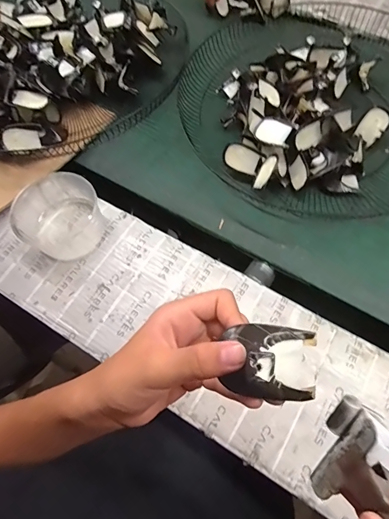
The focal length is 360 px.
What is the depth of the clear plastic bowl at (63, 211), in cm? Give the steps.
Edge pixels: (9, 220), (106, 220)
True size: about 14.0 cm
Apparent size = 106 - 9 = 97 px
Depth = focal length * true size / apparent size = 360 * 14.0 / 97 = 52.0 cm
